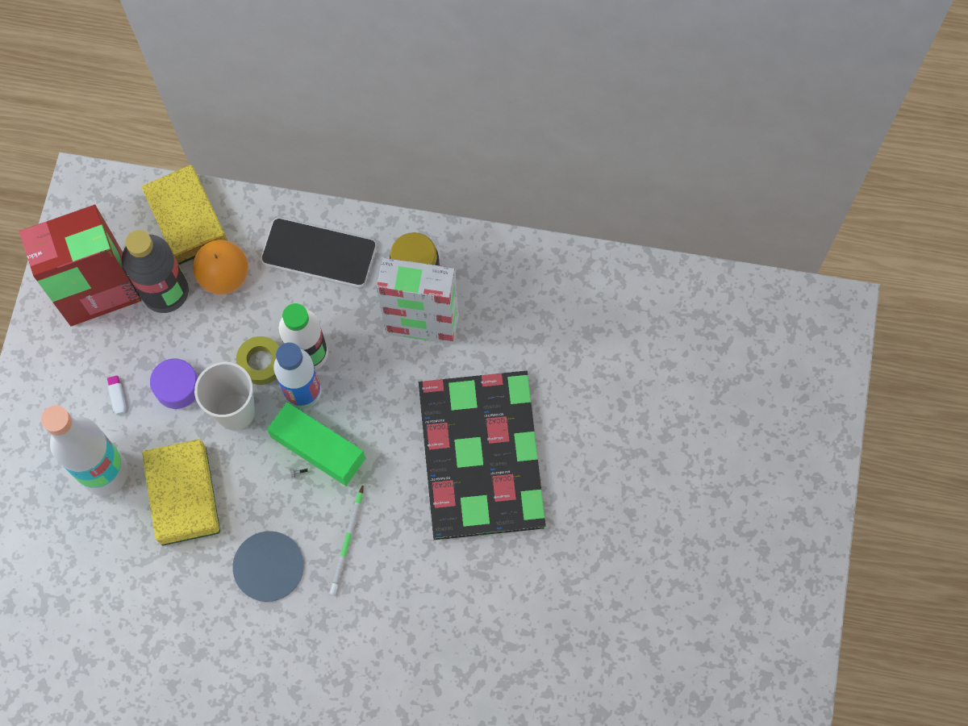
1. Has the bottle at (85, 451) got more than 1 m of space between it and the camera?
Yes.
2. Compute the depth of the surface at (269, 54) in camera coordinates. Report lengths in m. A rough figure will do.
From the lens, the surface at (269, 54) is about 2.4 m away.
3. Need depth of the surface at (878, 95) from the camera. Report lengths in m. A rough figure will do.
The surface at (878, 95) lies at roughly 2.2 m from the camera.
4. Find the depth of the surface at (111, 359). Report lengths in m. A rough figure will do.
Along the camera's viewing axis, the surface at (111, 359) is 2.0 m out.
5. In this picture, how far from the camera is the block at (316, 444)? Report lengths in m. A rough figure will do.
The estimated depth of the block at (316, 444) from the camera is 2.0 m.
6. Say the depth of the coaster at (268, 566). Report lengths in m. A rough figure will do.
The range from the camera to the coaster at (268, 566) is 1.9 m.
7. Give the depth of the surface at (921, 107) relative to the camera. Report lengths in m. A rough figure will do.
The distance from the camera to the surface at (921, 107) is 3.0 m.
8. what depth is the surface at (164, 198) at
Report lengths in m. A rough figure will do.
The estimated depth of the surface at (164, 198) from the camera is 2.1 m.
